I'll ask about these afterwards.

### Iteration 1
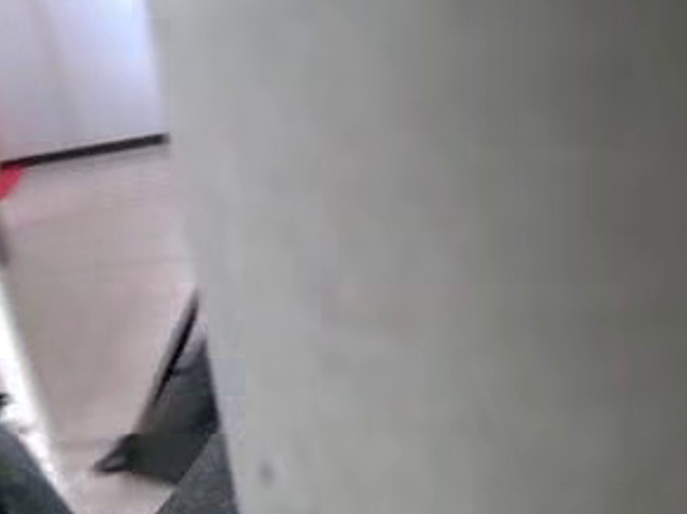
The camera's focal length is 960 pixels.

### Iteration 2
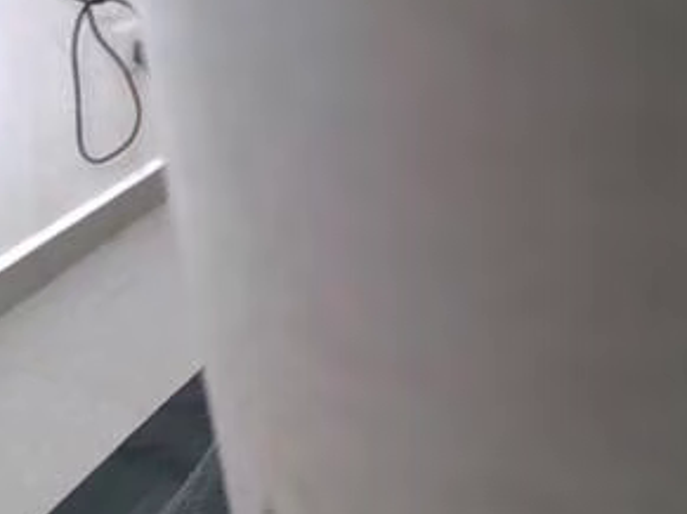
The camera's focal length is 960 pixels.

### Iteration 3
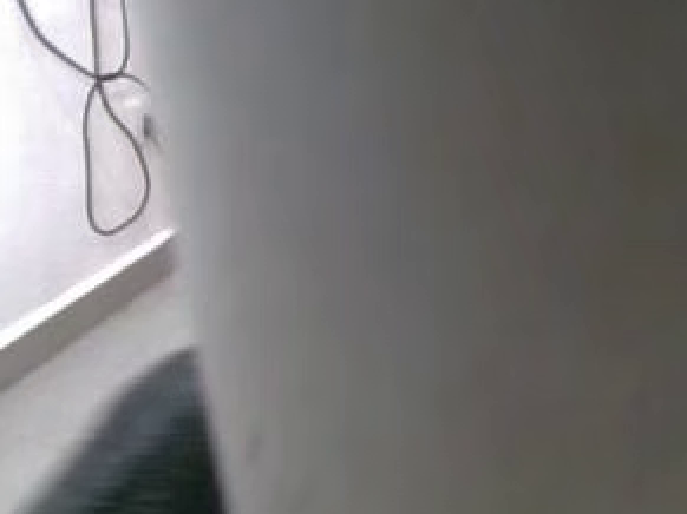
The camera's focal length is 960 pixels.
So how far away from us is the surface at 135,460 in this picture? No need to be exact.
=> Depth: 7 cm.
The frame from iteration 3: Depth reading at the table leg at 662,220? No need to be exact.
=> Maybe 5 cm.
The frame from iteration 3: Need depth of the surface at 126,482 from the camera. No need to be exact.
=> 7 cm or so.
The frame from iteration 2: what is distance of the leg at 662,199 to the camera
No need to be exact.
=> 4 cm from the camera.
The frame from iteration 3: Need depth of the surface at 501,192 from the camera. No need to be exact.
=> 5 cm or so.
